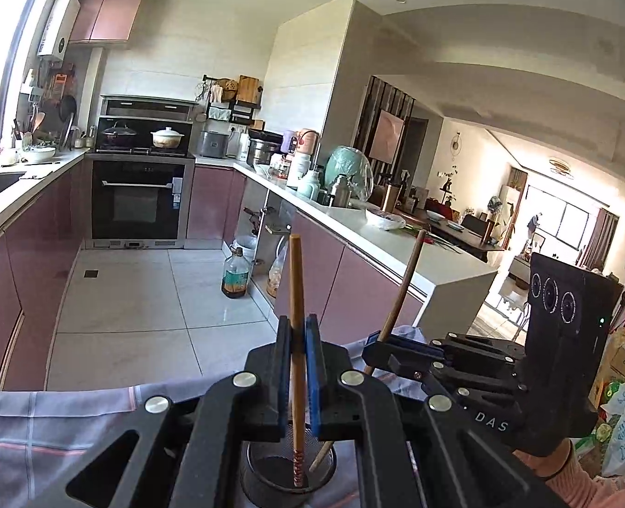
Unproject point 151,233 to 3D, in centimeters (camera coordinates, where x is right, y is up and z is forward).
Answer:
(-135.4, 17.0, 212.0)

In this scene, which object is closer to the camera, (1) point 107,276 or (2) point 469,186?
(1) point 107,276

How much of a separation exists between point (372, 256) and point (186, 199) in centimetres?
175.2

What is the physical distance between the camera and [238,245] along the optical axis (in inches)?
84.12

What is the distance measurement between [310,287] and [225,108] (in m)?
2.100

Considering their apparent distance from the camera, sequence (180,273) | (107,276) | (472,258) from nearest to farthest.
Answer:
(472,258) < (107,276) < (180,273)

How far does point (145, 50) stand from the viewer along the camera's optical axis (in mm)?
1765

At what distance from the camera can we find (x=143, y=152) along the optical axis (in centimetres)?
187.7

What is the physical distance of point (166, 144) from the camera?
2029 mm

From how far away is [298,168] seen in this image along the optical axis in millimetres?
1813

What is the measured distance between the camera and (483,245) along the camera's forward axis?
7.655ft

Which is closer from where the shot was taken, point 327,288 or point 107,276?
point 327,288

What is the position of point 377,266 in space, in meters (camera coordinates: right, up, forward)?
(0.227, -0.044, 0.978)

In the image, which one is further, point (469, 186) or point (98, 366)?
point (469, 186)

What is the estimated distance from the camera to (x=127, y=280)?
171.4 cm

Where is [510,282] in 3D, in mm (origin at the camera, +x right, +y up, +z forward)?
(3250, -468, 3824)

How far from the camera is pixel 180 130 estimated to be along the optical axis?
2.220 metres

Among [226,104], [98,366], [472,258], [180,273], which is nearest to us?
[98,366]

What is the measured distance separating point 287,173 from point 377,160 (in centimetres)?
234.7

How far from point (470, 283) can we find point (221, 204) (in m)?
2.025

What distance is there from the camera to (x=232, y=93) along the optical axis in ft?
7.857

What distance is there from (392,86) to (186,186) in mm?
3172

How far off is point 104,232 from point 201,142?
1125 mm
